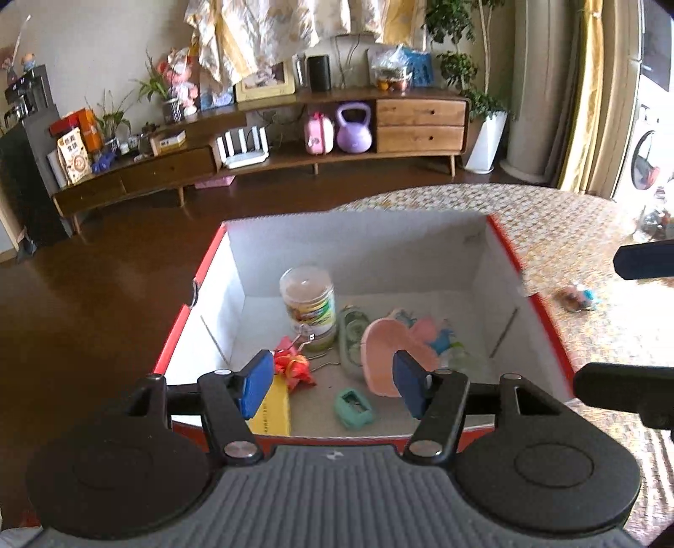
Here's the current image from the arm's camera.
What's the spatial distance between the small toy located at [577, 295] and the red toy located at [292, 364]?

0.37 m

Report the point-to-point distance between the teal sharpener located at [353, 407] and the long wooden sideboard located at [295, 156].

1.57 m

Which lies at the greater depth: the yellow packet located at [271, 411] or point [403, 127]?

point [403, 127]

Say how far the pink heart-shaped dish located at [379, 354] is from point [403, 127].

1.51 m

